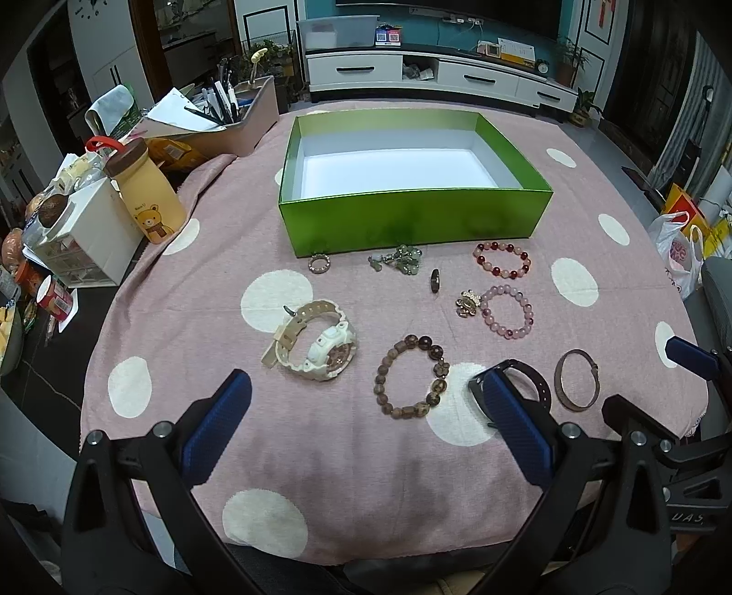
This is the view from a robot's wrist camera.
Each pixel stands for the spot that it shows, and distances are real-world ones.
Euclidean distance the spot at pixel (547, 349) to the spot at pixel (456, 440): 5 inches
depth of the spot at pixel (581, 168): 16 inches
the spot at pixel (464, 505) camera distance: 6 inches
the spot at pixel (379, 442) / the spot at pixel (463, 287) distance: 6 inches
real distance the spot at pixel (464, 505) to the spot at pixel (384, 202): 10 inches
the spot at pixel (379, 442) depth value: 7 inches
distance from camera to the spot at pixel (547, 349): 9 inches
